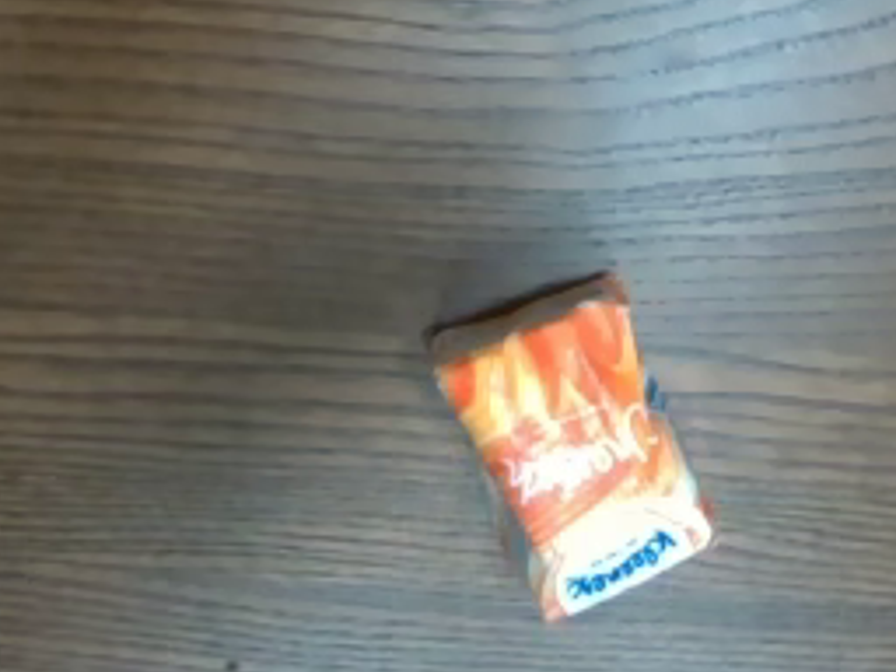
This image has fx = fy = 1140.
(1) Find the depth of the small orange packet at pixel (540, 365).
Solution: approximately 27.5cm
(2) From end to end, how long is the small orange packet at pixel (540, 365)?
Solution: approximately 7.5cm
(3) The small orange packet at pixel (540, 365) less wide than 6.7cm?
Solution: yes
